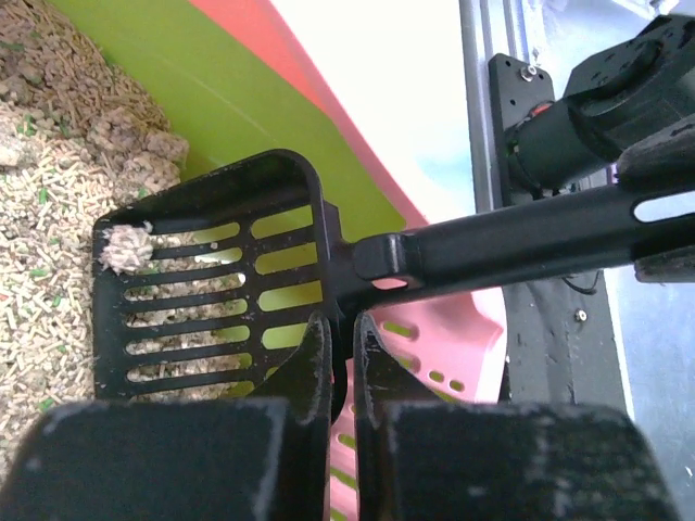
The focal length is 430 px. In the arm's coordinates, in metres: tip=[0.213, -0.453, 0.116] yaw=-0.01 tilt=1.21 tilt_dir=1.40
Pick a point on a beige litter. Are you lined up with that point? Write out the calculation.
Beige litter: pixel (88, 145)
Where the gripper would land if lowered vertically: (345, 313)
Gap right in the image: about -0.103 m
Gap up in the image: about 0.088 m
Image right, in the arm's axes = (cos(yaw), sin(yaw)) = (cos(-0.01), sin(-0.01)) = (1.000, -0.010)
Image up, in the arm's axes = (-sin(yaw), cos(yaw)) = (0.010, 1.000)
Move = gap right * image right + gap up * image up = -0.103 * (1.000, -0.010) + 0.088 * (0.010, 1.000) = (-0.102, 0.089) m
Target = tip + move = (0.213, -0.453) + (-0.102, 0.089) = (0.111, -0.364) m
Length of the move = sqrt((-0.102)^2 + 0.089^2) = 0.135 m
Lined up (within 0.02 m)? 0.135 >= 0.02, so no
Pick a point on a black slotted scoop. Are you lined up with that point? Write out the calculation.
Black slotted scoop: pixel (588, 230)
Where the gripper would land if lowered vertically: (345, 313)
Gap right in the image: about 0.036 m
Gap up in the image: about 0.012 m
Image right, in the arm's axes = (cos(yaw), sin(yaw)) = (cos(-0.01), sin(-0.01)) = (1.000, -0.010)
Image up, in the arm's axes = (-sin(yaw), cos(yaw)) = (0.010, 1.000)
Move = gap right * image right + gap up * image up = 0.036 * (1.000, -0.010) + 0.012 * (0.010, 1.000) = (0.036, 0.012) m
Target = tip + move = (0.213, -0.453) + (0.036, 0.012) = (0.249, -0.441) m
Length of the move = sqrt(0.036^2 + 0.012^2) = 0.038 m
Lined up (within 0.02 m)? 0.038 >= 0.02, so no
